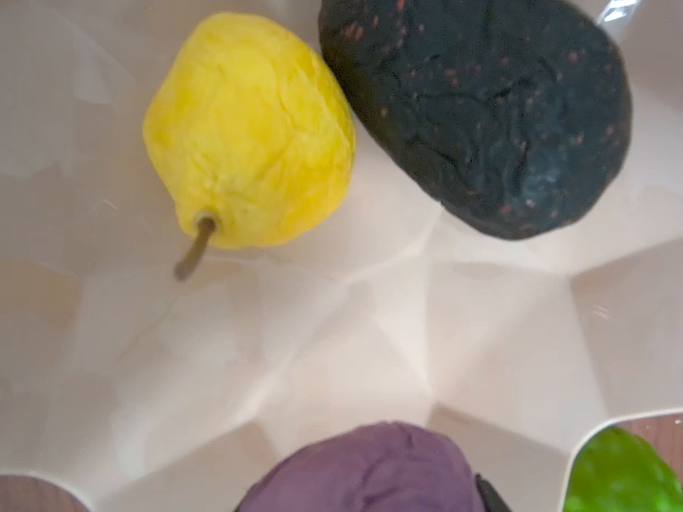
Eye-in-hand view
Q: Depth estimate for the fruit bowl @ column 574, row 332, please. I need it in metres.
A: 0.137 m
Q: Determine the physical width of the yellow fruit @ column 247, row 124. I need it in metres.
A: 0.052 m
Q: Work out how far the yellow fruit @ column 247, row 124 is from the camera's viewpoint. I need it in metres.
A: 0.088 m
